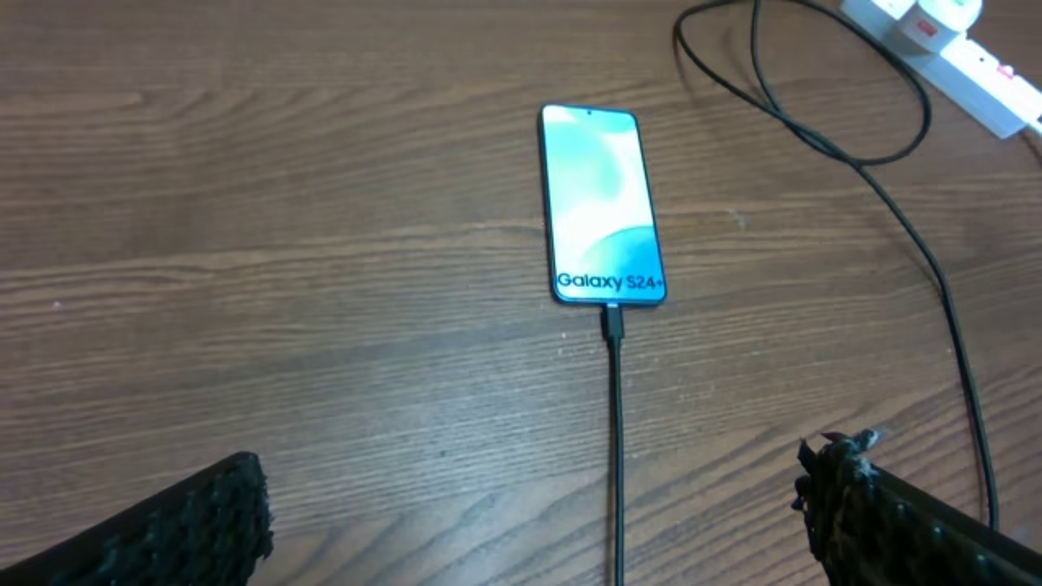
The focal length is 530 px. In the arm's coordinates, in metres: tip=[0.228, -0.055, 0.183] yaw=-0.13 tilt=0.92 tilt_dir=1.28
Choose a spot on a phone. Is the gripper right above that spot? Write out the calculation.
Phone: at (606, 253)
Where the gripper would land: (440, 523)
Error right in the picture ≈ 0.094 m
Error up in the picture ≈ 0.164 m
Picture right, in the arm's axes = (cos(yaw), sin(yaw)) = (cos(-0.13), sin(-0.13)) = (0.992, -0.130)
Picture up, in the arm's axes = (-sin(yaw), cos(yaw)) = (0.130, 0.992)
Move = error right × picture right + error up × picture up = 0.094 × (0.992, -0.130) + 0.164 × (0.130, 0.992) = (0.115, 0.150) m
Goal = tip + move = (0.228, -0.055) + (0.115, 0.150) = (0.343, 0.095) m
Length of the move = √(0.115² + 0.150²) = 0.189 m
Lined up (within 0.02 m)? 0.189 ≥ 0.02, so no
